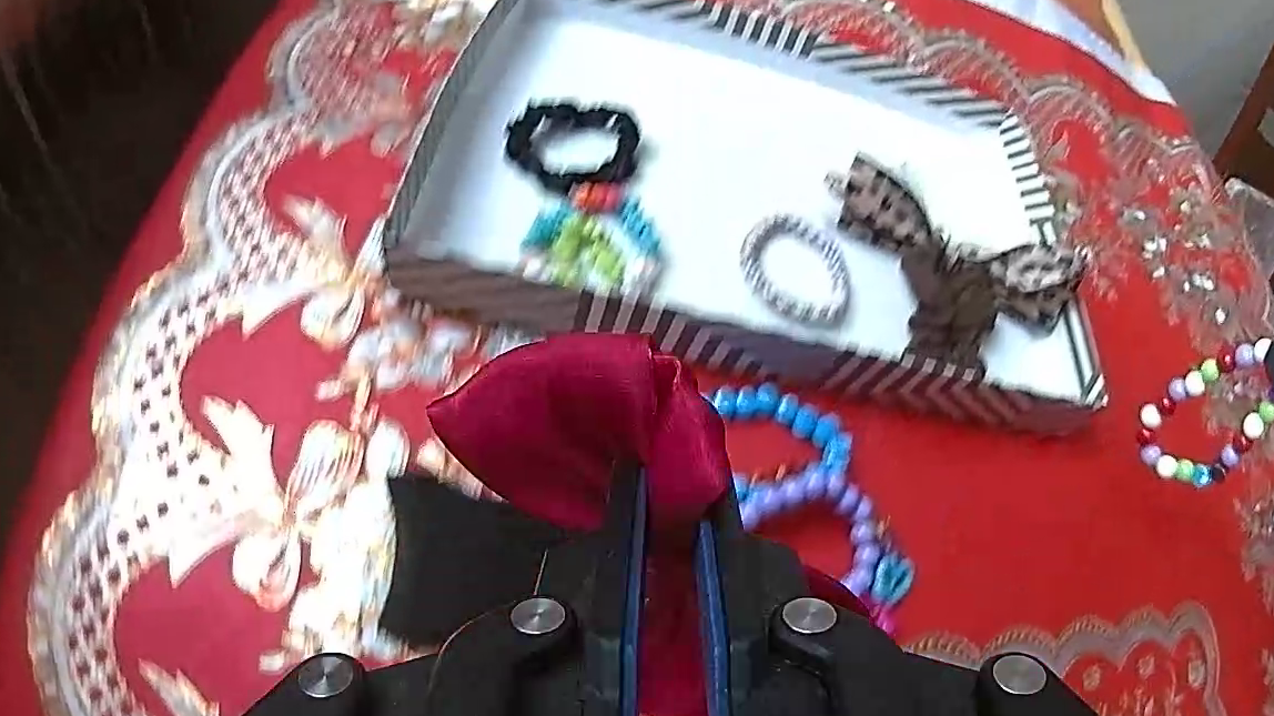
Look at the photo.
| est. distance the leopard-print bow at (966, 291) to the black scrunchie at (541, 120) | 23 cm. |
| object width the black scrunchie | 6 cm. |
